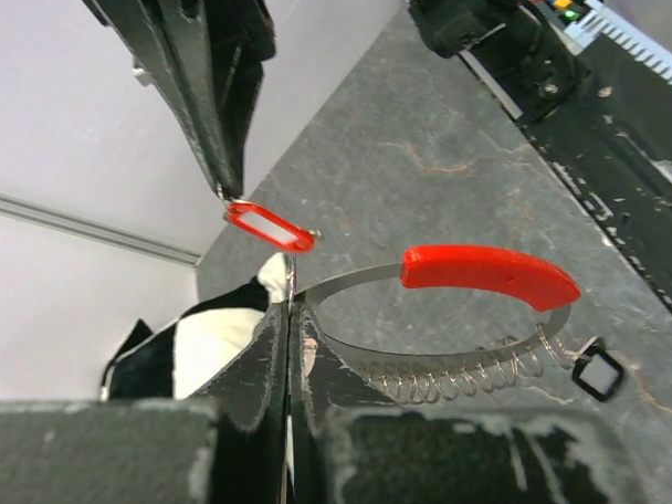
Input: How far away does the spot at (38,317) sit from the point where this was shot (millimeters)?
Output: About 801mm.
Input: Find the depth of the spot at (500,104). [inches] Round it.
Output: About 22in.
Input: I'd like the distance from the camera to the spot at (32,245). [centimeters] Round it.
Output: About 87cm.
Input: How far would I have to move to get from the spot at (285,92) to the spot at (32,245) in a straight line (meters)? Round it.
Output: About 0.57m.
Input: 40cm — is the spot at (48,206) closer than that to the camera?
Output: No.
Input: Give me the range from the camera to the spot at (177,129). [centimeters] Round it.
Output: About 87cm.
